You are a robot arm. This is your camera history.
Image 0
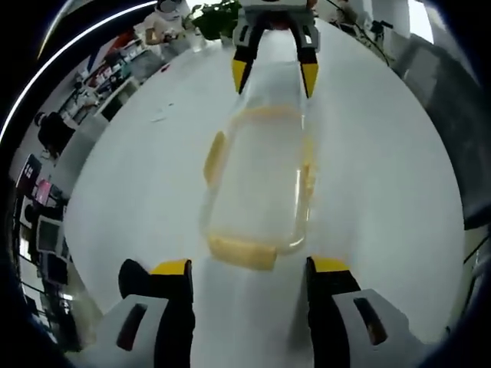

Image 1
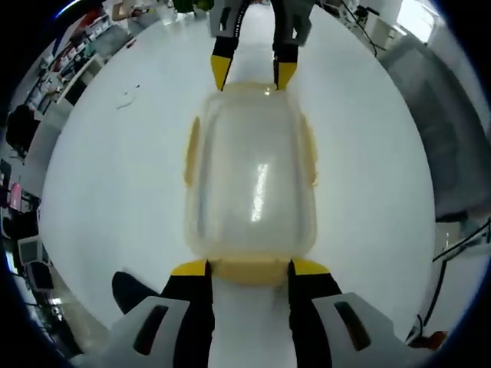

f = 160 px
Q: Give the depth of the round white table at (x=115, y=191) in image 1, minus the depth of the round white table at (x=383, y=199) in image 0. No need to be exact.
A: 0.05 metres
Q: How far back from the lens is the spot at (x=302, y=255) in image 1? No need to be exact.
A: approximately 0.14 metres
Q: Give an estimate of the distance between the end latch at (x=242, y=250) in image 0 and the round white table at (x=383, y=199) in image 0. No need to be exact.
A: approximately 0.15 metres
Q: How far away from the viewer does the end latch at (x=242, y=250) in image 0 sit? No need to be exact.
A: approximately 0.14 metres
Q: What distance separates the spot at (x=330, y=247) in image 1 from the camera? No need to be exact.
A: approximately 0.14 metres
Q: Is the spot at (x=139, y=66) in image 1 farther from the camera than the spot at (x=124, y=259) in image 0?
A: yes
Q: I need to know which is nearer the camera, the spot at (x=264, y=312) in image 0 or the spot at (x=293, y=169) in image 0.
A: the spot at (x=264, y=312) in image 0
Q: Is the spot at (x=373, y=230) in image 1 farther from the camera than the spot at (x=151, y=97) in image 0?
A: no
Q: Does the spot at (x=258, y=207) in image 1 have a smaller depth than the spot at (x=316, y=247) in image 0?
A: no
